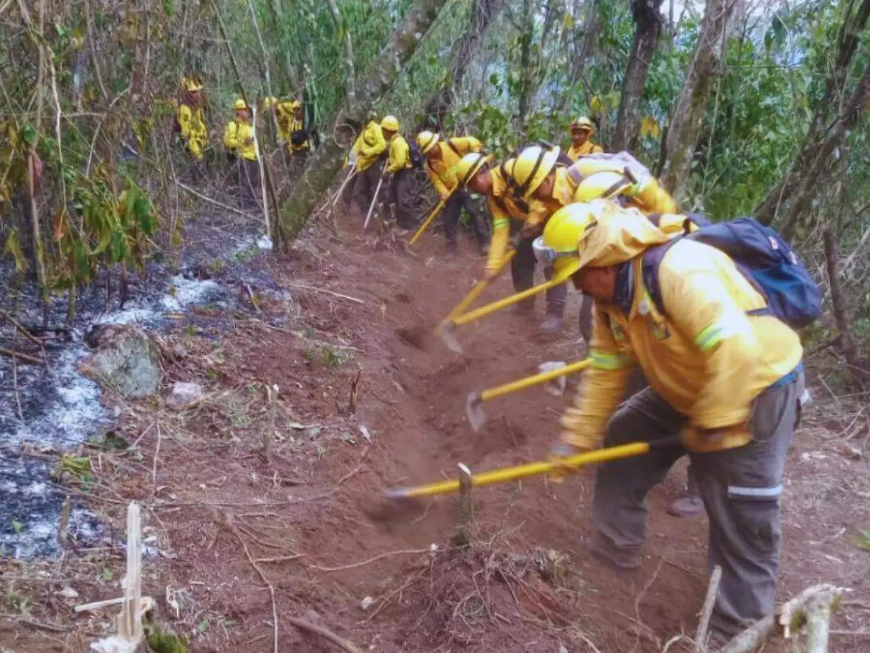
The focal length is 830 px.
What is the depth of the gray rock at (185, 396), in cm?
503.1
